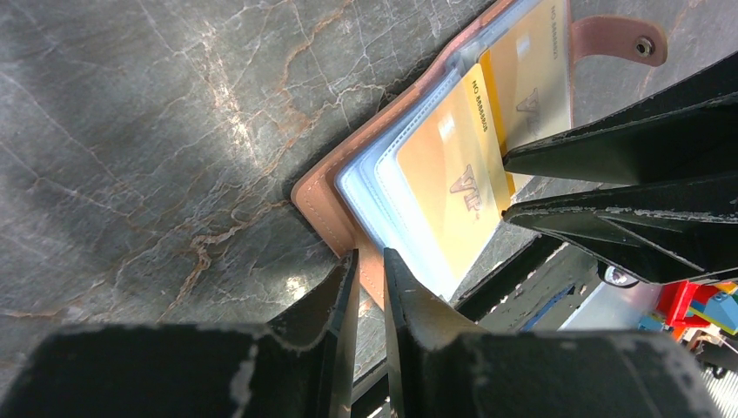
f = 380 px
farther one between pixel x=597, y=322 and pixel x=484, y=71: pixel x=597, y=322
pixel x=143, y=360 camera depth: 3.1 cm
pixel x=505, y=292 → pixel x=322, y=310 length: 21.1 cm
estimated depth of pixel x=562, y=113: 20.2 cm
